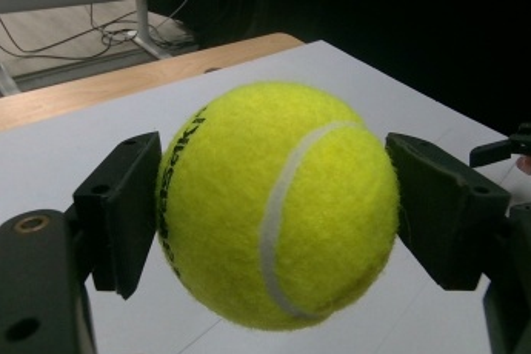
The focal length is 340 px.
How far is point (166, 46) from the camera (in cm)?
199.5
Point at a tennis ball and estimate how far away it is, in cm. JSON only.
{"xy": [276, 191], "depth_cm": 6.0}
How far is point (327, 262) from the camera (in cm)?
6.4
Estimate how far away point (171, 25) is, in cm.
220.2
